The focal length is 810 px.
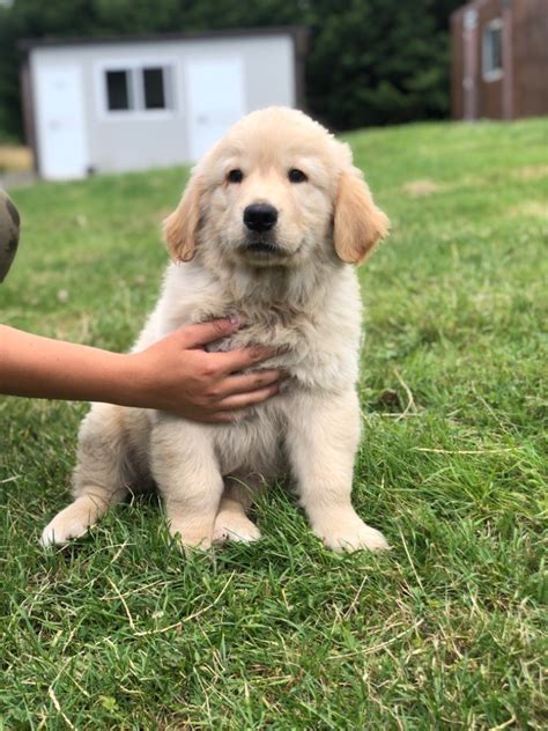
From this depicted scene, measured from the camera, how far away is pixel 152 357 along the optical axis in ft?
6.39

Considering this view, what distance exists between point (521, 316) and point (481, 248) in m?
1.43

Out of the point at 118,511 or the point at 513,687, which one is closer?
the point at 513,687

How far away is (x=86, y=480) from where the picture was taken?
7.23 feet

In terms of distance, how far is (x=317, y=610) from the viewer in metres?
1.65

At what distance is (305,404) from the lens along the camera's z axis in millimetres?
2021

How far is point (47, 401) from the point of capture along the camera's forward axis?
2.96 meters

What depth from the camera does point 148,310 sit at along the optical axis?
4121mm

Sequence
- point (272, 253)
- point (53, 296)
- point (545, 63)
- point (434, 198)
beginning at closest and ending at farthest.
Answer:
point (272, 253) → point (53, 296) → point (434, 198) → point (545, 63)

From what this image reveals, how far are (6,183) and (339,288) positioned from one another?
1657 cm

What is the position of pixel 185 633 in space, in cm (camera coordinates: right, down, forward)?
(-18, 53, 161)

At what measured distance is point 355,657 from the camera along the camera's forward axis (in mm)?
1490

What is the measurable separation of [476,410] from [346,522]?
0.72 m

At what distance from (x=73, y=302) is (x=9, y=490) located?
2.51 meters

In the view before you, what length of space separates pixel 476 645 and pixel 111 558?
849 millimetres

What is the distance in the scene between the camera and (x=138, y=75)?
65.5ft

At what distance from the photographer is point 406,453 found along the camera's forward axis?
2.15 metres

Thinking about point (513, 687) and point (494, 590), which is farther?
point (494, 590)

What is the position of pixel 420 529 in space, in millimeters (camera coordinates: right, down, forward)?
(334, 374, 1842)

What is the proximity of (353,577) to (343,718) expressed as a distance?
0.40m

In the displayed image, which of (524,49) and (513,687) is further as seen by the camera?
(524,49)

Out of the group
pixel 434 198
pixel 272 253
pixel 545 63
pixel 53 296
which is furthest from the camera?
pixel 545 63

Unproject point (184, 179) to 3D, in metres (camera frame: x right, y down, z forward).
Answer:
(-1.24, -2.57, 11.17)
